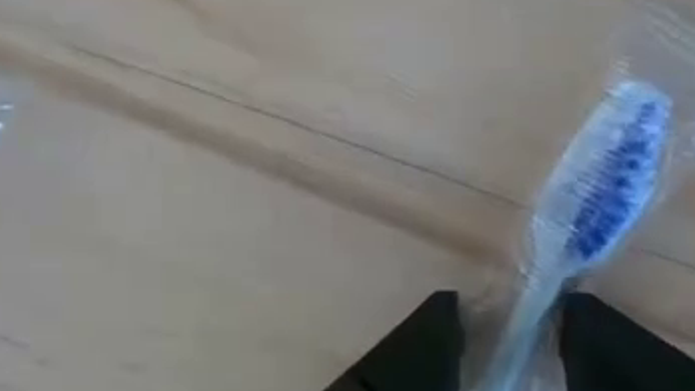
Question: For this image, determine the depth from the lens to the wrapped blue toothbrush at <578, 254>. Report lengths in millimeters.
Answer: 94mm

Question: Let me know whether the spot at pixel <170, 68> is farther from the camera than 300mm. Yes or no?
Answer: no

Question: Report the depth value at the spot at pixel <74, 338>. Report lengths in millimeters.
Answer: 108mm

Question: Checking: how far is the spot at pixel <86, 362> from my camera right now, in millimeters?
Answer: 107mm

